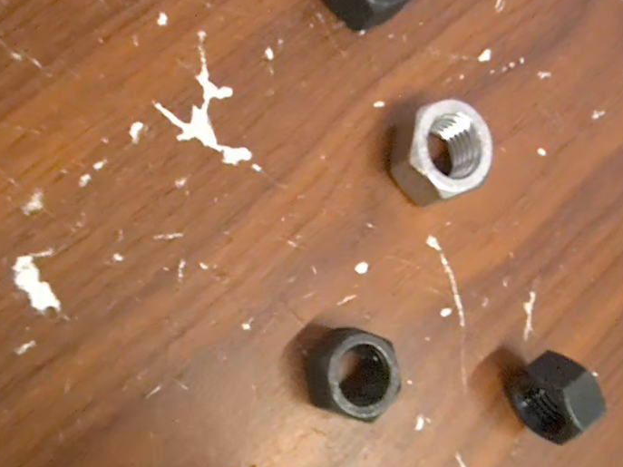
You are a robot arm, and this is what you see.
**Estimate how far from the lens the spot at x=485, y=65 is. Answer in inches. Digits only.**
7.8

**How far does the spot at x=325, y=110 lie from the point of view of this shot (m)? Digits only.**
0.173

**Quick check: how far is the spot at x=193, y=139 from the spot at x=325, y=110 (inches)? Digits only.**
1.5

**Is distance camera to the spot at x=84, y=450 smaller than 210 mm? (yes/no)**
yes

